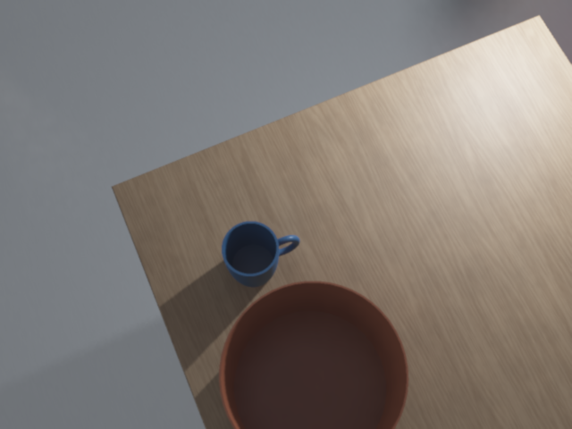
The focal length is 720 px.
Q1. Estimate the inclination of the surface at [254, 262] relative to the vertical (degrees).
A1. about 90°

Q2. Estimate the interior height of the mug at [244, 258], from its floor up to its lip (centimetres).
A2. about 8.4 centimeters

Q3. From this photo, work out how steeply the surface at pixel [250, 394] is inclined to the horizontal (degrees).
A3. about 0°

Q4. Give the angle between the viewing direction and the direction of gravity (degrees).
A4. about 19°

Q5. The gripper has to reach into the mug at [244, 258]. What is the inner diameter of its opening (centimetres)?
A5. about 7.2 centimeters

